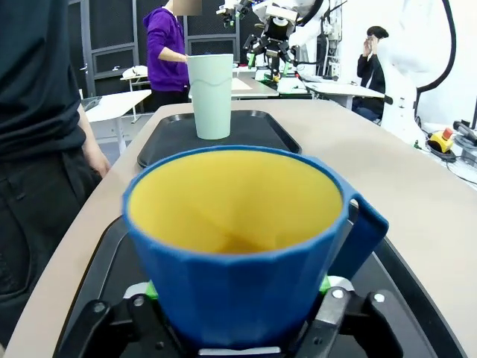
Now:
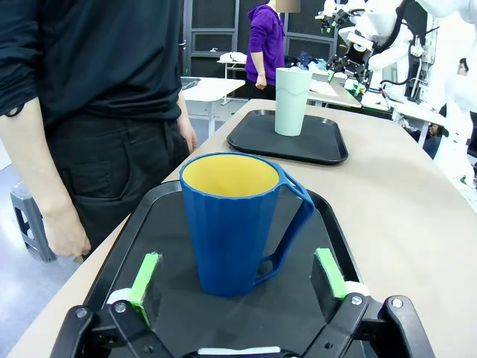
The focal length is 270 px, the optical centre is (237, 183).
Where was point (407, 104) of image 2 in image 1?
[325, 83]
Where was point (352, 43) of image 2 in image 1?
[271, 18]
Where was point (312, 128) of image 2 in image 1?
[242, 125]
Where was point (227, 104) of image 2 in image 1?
[138, 121]
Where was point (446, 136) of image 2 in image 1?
[390, 103]
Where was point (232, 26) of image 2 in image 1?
[131, 40]
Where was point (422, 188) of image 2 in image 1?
[401, 167]
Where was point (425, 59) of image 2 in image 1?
[332, 37]
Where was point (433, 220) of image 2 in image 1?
[436, 205]
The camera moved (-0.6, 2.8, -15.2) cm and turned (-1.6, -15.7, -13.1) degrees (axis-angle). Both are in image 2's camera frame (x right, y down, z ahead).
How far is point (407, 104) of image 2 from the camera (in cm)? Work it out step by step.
In image 1: (325, 83)
Lens distortion: too large to triangulate
Depth ≈ 185.3 cm
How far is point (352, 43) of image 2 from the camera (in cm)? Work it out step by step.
In image 1: (271, 18)
Lens distortion: too large to triangulate
Depth ≈ 68.4 cm
